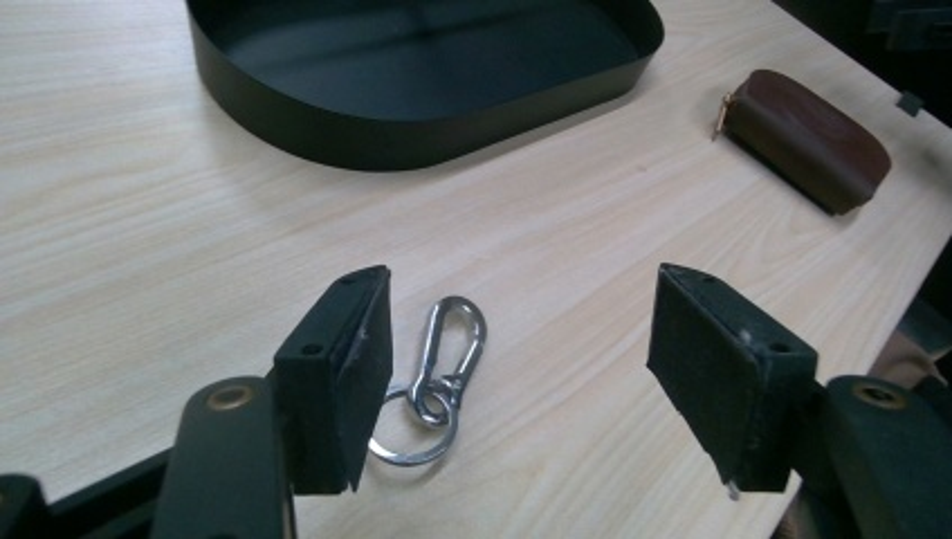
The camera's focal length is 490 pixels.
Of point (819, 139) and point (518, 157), point (518, 157) is lower.
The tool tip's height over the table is 68 millimeters.
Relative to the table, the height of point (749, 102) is 28 millimeters.
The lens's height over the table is 156 millimeters.
